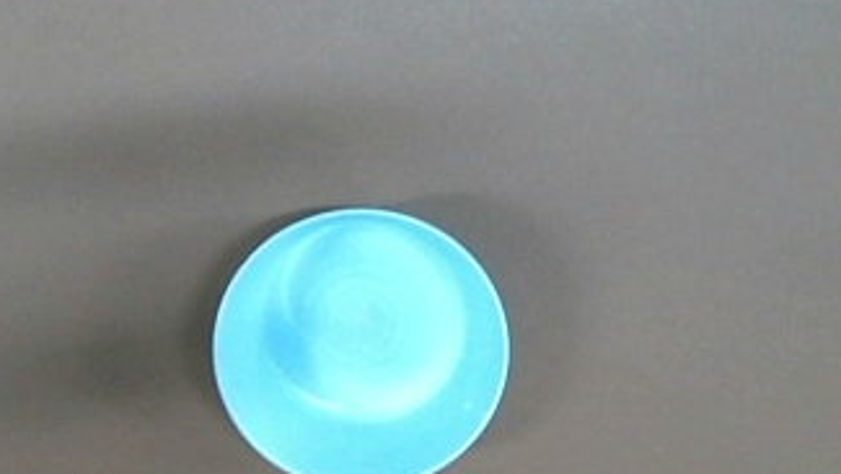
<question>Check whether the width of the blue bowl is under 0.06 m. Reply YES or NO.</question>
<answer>NO</answer>
